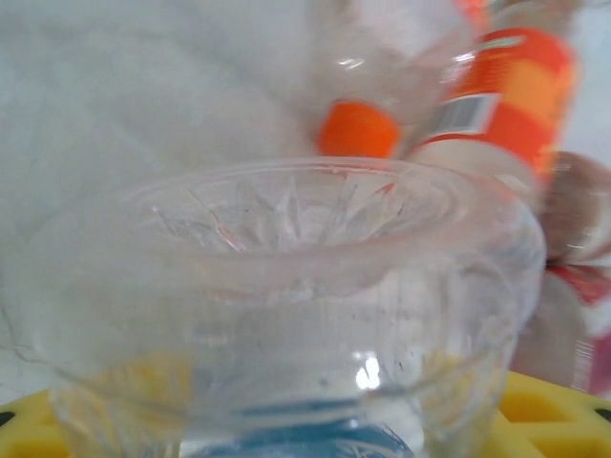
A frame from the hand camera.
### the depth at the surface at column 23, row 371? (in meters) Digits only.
0.113

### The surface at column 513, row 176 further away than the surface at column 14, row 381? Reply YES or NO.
YES.

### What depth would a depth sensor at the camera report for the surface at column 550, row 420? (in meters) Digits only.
0.061

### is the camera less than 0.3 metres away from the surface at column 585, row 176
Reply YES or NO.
YES.

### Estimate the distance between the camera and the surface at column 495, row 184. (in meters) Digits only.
0.149

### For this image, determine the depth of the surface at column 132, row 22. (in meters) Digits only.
0.131

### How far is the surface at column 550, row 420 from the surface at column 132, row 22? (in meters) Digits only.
0.161

